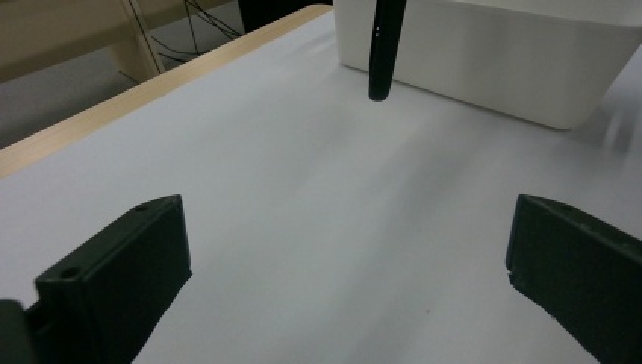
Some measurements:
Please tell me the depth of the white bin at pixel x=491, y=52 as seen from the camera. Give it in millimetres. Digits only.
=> 287
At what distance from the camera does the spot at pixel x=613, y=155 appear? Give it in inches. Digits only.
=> 10.9
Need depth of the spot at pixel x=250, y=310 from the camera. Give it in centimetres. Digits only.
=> 19.6
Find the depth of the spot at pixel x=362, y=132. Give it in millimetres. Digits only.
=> 315
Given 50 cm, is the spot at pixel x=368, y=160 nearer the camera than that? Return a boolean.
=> true
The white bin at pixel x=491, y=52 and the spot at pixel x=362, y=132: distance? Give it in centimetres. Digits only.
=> 13.2
